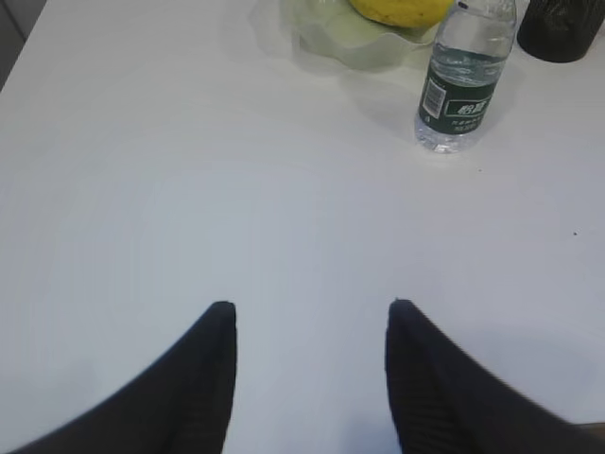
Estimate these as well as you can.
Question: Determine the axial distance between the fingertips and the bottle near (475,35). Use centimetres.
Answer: 27.7

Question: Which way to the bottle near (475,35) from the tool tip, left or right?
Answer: right

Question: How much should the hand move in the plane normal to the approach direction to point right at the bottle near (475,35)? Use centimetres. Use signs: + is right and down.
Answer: (12.7, -7.0)

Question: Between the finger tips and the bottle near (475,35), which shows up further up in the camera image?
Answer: the bottle near (475,35)

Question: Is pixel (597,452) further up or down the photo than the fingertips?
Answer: down

